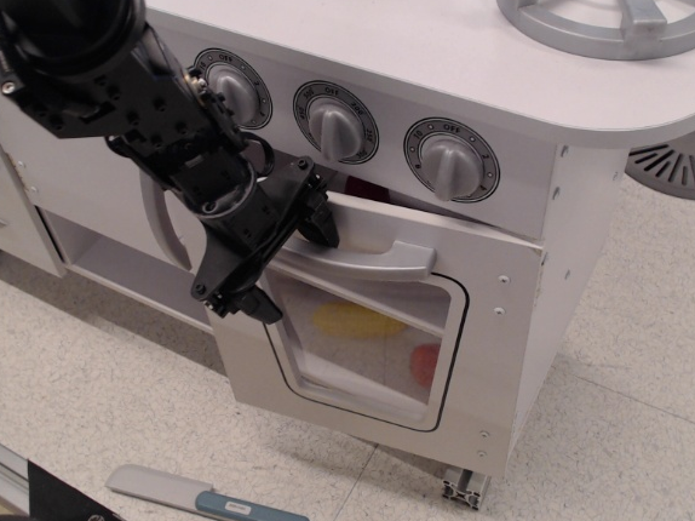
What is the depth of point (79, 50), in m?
0.243
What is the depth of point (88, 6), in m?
0.245
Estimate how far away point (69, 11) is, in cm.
23.4
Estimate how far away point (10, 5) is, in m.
0.224
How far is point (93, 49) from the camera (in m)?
0.246
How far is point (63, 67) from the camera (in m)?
0.247
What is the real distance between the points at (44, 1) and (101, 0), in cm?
2.9
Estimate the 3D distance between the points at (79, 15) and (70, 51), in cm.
1.2
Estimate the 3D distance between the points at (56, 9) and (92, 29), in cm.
1.8
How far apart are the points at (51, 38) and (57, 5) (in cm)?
1.7
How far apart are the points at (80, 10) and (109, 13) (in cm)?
0.9
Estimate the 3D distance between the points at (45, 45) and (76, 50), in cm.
1.1
